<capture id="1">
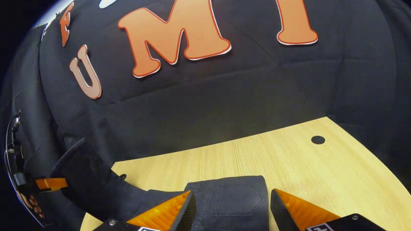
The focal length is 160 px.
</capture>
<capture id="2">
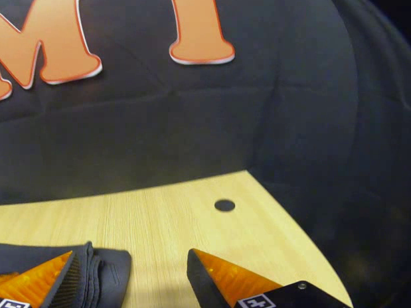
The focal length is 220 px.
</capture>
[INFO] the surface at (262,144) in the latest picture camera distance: 64.0 cm
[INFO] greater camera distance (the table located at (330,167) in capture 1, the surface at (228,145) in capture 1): the surface at (228,145) in capture 1
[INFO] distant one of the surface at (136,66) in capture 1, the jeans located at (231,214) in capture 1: the surface at (136,66) in capture 1
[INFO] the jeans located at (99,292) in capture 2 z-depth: 24.2 cm
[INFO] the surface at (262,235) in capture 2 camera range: 44.6 cm
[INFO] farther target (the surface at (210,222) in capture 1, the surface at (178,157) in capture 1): the surface at (178,157) in capture 1
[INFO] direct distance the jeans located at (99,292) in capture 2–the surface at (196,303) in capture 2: 16.6 cm
